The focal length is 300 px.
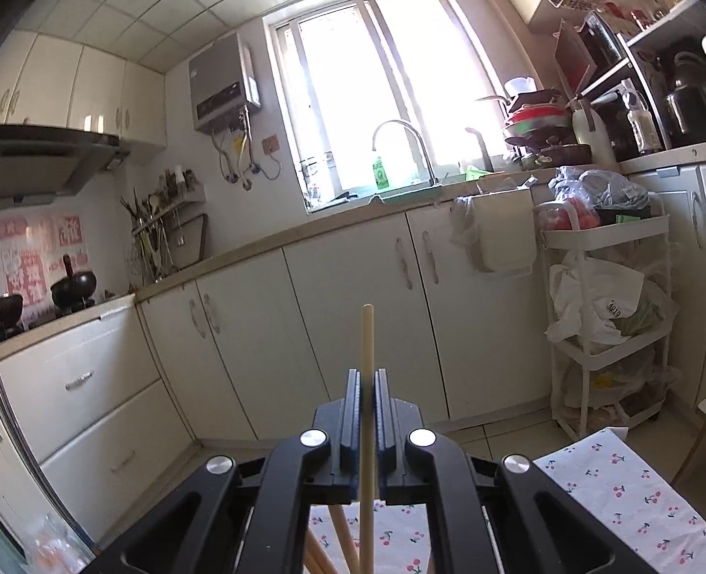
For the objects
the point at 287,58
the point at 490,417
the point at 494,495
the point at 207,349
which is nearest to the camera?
the point at 494,495

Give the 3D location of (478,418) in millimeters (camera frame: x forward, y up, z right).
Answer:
(864, -432, 413)

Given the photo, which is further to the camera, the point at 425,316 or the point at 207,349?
the point at 207,349

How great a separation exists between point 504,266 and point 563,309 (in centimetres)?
18.2

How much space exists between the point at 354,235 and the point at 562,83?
1.33 meters

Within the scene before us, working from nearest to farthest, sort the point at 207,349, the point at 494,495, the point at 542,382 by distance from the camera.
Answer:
the point at 494,495, the point at 542,382, the point at 207,349

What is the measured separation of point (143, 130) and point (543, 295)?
6.888 ft

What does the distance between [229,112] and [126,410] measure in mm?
1424

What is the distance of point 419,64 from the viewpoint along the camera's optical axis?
126.2cm

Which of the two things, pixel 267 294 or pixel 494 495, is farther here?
pixel 267 294

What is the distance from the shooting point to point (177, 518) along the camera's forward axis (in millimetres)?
44

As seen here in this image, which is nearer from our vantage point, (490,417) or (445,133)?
(490,417)

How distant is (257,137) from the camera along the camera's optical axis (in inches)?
54.46

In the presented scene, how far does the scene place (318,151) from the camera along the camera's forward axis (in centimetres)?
144.0

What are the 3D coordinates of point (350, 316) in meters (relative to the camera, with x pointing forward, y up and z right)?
(0.882, -0.087, -0.008)

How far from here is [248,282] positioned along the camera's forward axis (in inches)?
36.52

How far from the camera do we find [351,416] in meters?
0.09

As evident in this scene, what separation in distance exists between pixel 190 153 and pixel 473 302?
5.460ft

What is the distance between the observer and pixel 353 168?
4.662 ft

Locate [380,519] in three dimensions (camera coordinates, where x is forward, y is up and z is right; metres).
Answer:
(0.240, -0.237, 0.025)

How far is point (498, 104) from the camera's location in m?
1.17

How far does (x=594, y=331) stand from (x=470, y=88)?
4.429 ft

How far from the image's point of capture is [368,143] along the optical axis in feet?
4.56
